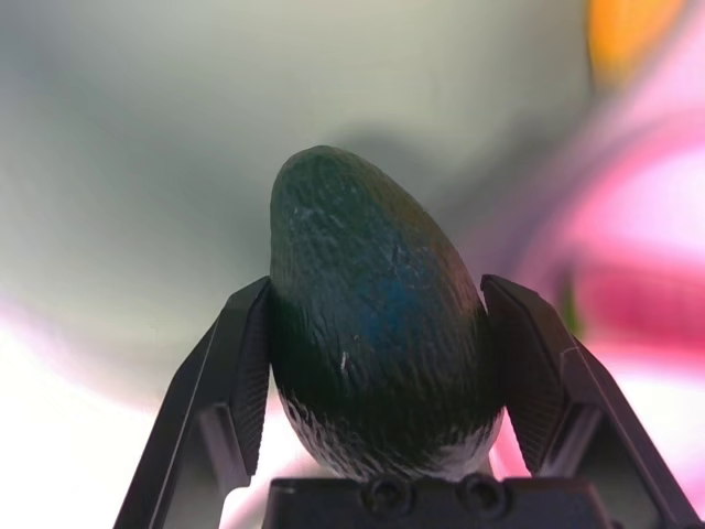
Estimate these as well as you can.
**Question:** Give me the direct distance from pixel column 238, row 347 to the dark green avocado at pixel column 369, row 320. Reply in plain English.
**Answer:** Measured in 3D, the distance from pixel column 238, row 347 to the dark green avocado at pixel column 369, row 320 is 0.028 metres.

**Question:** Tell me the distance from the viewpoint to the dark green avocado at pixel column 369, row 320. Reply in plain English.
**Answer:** Seen from the camera, the dark green avocado at pixel column 369, row 320 lies at a depth of 0.089 metres.

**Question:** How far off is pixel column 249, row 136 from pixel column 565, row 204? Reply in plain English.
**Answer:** Between pixel column 565, row 204 and pixel column 249, row 136, the distance is 0.130 metres.

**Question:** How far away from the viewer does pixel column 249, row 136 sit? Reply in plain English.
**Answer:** Pixel column 249, row 136 lies at roughly 0.150 metres from the camera.

